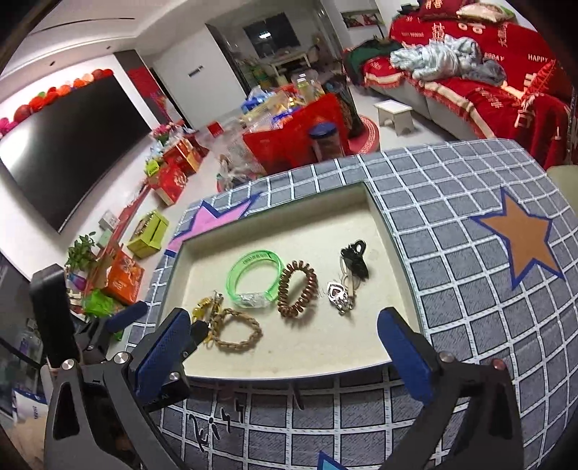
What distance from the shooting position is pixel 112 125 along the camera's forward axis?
1.628 meters

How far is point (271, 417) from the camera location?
16.1cm

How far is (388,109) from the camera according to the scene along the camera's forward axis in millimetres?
1219

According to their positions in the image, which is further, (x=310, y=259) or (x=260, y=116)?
(x=260, y=116)

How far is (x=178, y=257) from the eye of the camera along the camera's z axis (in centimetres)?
32.5

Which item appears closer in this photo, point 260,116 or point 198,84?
point 260,116

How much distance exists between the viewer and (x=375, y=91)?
2.060 m

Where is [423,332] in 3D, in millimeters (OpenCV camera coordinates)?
(104, 63, 133)

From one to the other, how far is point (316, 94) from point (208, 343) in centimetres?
107.8

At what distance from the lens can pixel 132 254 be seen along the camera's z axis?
1.584 m

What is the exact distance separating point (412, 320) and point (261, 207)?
11.49 inches

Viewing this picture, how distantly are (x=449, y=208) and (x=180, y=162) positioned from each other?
8.528 feet

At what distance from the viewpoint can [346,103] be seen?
0.702 metres

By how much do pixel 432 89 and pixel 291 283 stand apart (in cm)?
137.3

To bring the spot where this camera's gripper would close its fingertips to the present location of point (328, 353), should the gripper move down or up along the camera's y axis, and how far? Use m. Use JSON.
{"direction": "down", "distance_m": 0.060}

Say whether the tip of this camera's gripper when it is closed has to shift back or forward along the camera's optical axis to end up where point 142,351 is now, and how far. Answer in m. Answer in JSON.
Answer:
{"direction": "back", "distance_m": 0.061}

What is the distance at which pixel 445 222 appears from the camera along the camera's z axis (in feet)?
0.693

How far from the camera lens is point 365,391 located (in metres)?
0.149

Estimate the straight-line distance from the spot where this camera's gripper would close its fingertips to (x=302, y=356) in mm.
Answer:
91

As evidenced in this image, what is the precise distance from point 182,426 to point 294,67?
602.6cm

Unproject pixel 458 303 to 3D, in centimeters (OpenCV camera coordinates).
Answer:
(16.5, 5.3, 15.6)

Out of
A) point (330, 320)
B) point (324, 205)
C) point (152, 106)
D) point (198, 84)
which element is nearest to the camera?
point (330, 320)

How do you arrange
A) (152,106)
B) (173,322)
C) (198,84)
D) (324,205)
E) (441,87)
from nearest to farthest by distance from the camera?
1. (173,322)
2. (324,205)
3. (441,87)
4. (152,106)
5. (198,84)

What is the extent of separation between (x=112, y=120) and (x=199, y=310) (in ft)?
8.895

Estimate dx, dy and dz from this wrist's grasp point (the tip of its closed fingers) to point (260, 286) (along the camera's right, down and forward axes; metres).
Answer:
(-0.028, 0.010, 0.130)

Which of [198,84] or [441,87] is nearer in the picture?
[441,87]

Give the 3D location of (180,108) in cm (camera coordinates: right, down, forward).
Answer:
(-217.8, -295.2, 367.8)
